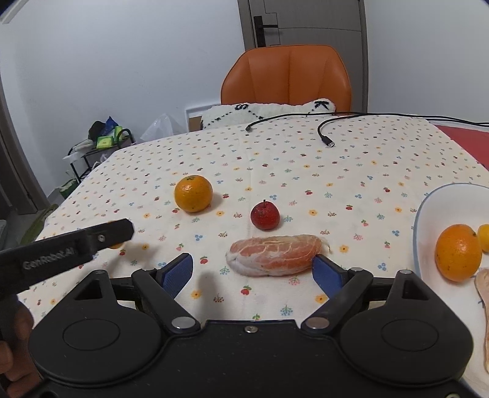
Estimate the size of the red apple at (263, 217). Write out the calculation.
Real size: about 2.4 cm
Edges: (253, 224), (277, 208)
Size in pixels = sqrt((277 - 253)^2 + (224 - 208)^2) = 29 px
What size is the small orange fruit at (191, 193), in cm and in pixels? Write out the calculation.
Real size: about 3.9 cm
Edges: (174, 193), (212, 193)
Size in pixels = 212 - 174 = 38 px
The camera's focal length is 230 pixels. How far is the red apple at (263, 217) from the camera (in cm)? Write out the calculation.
Distance from the camera = focal length * real size / size in pixels = 230 * 2.4 / 29 = 19.0 cm
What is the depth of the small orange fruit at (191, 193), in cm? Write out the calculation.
Distance from the camera = focal length * real size / size in pixels = 230 * 3.9 / 38 = 23.6 cm
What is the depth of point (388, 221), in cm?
18.4
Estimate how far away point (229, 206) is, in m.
0.23
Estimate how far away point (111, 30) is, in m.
1.10
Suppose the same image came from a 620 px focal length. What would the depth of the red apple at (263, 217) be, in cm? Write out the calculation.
Distance from the camera = focal length * real size / size in pixels = 620 * 2.4 / 29 = 51.3 cm
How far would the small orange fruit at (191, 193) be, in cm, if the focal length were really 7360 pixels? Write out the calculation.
Distance from the camera = focal length * real size / size in pixels = 7360 * 3.9 / 38 = 755.4 cm
